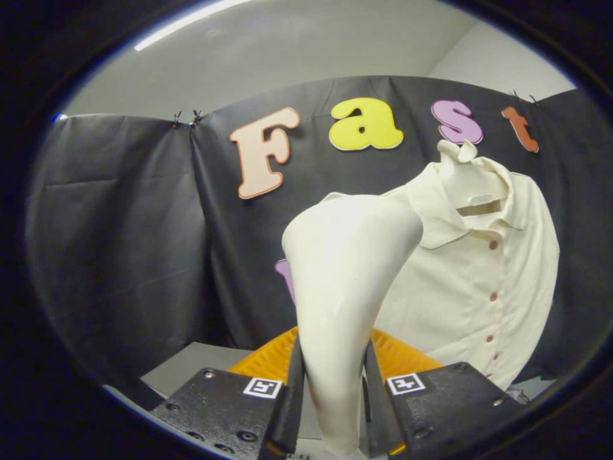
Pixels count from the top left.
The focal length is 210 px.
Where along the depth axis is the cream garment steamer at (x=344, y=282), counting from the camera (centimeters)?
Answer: 10.5 centimetres
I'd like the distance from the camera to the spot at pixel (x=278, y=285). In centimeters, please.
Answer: 66.0 centimetres
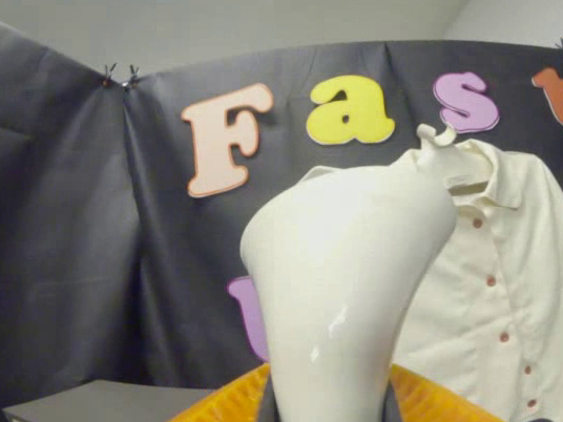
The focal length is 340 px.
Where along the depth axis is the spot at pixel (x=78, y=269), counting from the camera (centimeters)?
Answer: 65.7 centimetres
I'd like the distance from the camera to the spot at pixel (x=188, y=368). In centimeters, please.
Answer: 69.5 centimetres
